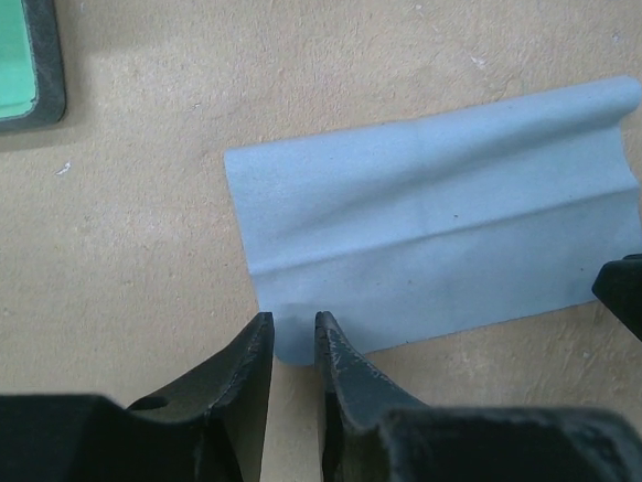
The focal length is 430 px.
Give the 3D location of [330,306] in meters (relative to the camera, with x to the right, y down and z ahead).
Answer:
(0.003, 0.024, 0.157)

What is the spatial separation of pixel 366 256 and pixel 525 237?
0.184ft

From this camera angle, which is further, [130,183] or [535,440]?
[130,183]

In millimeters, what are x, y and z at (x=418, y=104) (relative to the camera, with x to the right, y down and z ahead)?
(34, -48, 151)

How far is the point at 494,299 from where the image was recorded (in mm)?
153

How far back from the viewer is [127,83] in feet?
0.52

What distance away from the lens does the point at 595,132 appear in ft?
0.48

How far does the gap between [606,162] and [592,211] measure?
0.056 ft

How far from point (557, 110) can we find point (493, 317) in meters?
0.07

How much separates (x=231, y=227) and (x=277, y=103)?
0.157ft

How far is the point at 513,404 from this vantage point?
0.510 ft

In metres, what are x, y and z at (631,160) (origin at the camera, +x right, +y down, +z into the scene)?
(0.107, -0.028, 0.148)

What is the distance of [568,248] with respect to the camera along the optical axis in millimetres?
151

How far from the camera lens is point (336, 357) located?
102mm

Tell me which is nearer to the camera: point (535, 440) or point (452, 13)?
point (535, 440)

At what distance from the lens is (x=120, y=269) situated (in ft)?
0.53

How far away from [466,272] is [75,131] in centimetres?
15.3

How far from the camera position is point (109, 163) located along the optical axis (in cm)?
15.9

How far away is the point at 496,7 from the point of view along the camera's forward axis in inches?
5.82

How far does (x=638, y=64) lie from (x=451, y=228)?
0.273 ft
